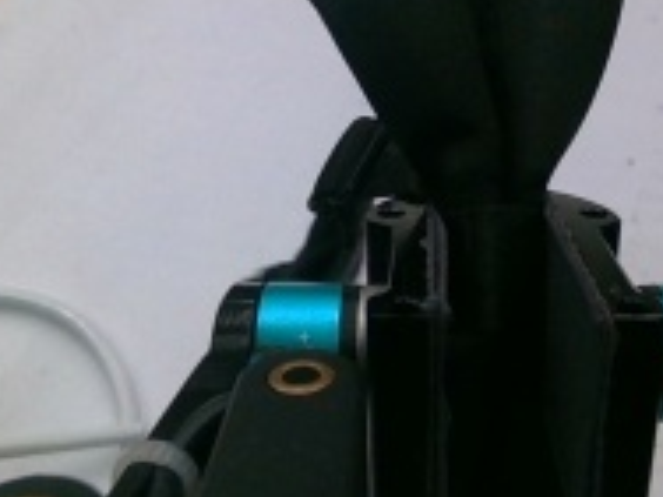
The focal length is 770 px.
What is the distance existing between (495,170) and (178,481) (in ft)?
0.140

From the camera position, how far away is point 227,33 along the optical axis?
34.3 cm

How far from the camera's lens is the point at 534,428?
0.286 feet

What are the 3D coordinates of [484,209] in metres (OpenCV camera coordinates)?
(0.016, -0.004, 0.081)

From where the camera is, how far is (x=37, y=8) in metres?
0.370

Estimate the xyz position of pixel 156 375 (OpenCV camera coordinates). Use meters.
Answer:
(-0.053, 0.039, 0.245)

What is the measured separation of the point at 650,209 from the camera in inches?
10.05

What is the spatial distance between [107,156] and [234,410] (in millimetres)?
255

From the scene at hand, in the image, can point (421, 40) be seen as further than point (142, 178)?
No

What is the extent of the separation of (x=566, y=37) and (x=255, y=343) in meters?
0.046

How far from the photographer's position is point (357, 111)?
0.303 metres

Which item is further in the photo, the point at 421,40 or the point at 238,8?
the point at 238,8

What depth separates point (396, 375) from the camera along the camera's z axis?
3.14 inches

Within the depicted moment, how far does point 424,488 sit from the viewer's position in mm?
83

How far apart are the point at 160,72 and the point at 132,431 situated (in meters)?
0.163

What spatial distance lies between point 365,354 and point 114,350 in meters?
0.188

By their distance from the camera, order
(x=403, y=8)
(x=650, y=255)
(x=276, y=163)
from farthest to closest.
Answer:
(x=276, y=163) > (x=650, y=255) > (x=403, y=8)

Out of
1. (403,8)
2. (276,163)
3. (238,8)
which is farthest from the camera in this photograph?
(238,8)

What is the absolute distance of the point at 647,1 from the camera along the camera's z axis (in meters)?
0.321

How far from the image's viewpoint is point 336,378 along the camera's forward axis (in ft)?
0.233

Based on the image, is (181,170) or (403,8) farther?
(181,170)

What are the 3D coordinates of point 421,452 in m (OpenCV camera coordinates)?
(0.010, 0.022, 0.082)
